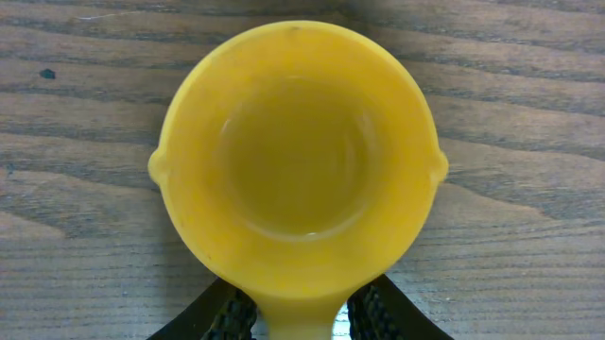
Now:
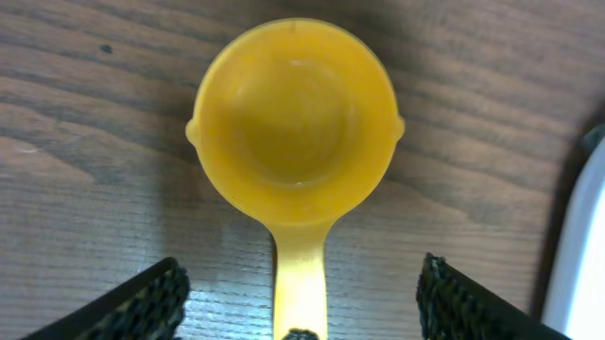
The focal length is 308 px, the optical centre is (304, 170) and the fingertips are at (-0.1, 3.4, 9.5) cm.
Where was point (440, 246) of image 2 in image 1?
[508, 256]
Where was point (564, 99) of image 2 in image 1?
out of view
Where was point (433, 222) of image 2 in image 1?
[495, 226]
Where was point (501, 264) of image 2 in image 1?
[598, 269]
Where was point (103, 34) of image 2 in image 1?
[41, 56]
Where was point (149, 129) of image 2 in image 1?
[118, 164]
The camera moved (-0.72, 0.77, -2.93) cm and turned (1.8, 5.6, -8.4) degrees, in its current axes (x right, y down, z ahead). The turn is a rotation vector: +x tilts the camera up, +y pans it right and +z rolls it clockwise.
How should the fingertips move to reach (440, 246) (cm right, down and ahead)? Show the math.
In image 1: (508, 256)
Lens distortion: small
Corrected for the turn = (508, 256) rotated by (-1.8, -5.6, 8.4) degrees = (455, 287)
Parallax in y = 287 - 246 = 41 px
Pixels from centre = 287 - 170 = 117 px
Depth = (focal length * move down - pixels from centre * move ahead) / parallax = (308 * 0.77 - 117 * (-2.93)) / 41 = (237.16 - (-342.81)) / 41 = 579.97 / 41 = 14.1 cm
Right of the camera = (x - centre x) * depth / focal length = (440 - 304) * 14.1 / 308 = 6.2 cm
Down from the camera = (y - centre y) * depth / focal length = (246 - 170) * 14.1 / 308 = 3.5 cm
From the fingertips = (right, down, depth) - fingertips = (6.2, 3.5, 14.1) - (-0.1, 3.4, 9.5) = (6.3, 0.1, 4.6) cm
Is that point where the fingertips would close? no
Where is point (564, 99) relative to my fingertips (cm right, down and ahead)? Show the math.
In image 1: out of view, so can't triangulate
Depth by eye: about 14.5 cm
Right of the camera: about 12.4 cm
Down from the camera: about -3.4 cm
From the fingertips = (right, down, depth) - fingertips = (12.4, -3.4, 14.5) - (-0.1, 3.4, 9.5) = (12.5, -6.8, 5.0) cm
Is that point where the fingertips would close? no
